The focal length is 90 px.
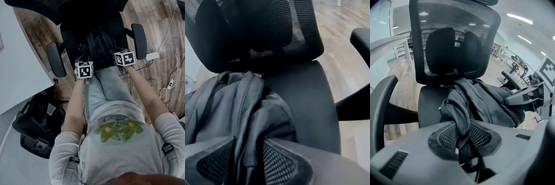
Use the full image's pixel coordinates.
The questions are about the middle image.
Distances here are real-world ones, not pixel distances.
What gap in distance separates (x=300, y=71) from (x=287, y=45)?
0.313 feet

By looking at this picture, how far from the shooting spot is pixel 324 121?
240mm

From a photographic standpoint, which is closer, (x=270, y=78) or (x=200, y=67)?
(x=270, y=78)

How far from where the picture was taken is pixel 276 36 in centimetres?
25.8

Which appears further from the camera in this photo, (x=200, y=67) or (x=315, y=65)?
(x=200, y=67)

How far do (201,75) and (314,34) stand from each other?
165.3 cm

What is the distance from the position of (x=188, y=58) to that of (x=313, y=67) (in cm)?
177.0

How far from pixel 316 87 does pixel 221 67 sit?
0.369 m

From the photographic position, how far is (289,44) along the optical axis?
273 mm

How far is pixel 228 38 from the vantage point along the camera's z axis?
255mm

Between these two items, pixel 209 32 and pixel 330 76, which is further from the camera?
pixel 330 76

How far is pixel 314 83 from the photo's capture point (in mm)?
297

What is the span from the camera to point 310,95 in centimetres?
28.0

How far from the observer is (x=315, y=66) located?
0.327m

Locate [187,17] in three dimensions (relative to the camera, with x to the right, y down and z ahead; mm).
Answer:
(-286, -275, 173)

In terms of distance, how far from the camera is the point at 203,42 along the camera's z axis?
253 mm

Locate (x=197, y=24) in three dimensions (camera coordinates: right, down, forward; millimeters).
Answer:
(-254, -246, 201)
